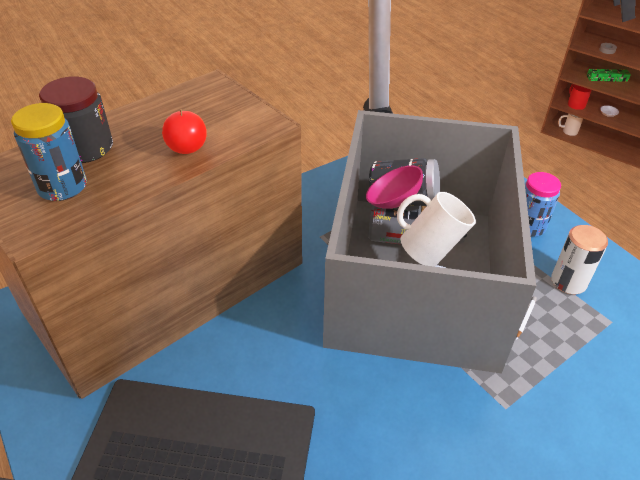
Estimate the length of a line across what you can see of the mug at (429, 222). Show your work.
Real size ≈ 12.2 cm
Endpoints: (405, 249), (454, 196)
Apparent size = √((454 − 405)² + (249 − 196)²) = 72 px
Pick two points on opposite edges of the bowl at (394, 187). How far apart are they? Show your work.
Real size ≈ 10.4 cm
Endpoints: (373, 204), (420, 168)
Apparent size = √((420 − 373)² + (204 − 168)²) = 59 px
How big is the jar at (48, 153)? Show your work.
Real size ≈ 12.8 cm
Endpoints: (32, 104), (64, 199)
Apparent size = √((64 − 32)² + (199 − 104)²) = 100 px
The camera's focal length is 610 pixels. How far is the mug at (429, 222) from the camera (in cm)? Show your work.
Distance = focal length × real size ÷ apparent size = 610 × 12.2 ÷ 72 = 103.4 cm
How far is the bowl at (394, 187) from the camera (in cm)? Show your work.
Distance = focal length × real size ÷ apparent size = 610 × 10.4 ÷ 59 = 107.5 cm
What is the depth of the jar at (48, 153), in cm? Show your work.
Distance = focal length × real size ÷ apparent size = 610 × 12.8 ÷ 100 = 78.1 cm
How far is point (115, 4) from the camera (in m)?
3.947
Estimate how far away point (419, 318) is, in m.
0.951
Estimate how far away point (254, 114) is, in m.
0.989
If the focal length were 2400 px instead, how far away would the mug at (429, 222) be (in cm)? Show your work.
Distance = focal length × real size ÷ apparent size = 2400 × 12.2 ÷ 72 = 406.7 cm
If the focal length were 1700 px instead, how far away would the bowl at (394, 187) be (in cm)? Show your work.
Distance = focal length × real size ÷ apparent size = 1700 × 10.4 ÷ 59 = 299.7 cm
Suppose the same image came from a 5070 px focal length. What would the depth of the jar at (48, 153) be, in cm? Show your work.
Distance = focal length × real size ÷ apparent size = 5070 × 12.8 ÷ 100 = 649.0 cm
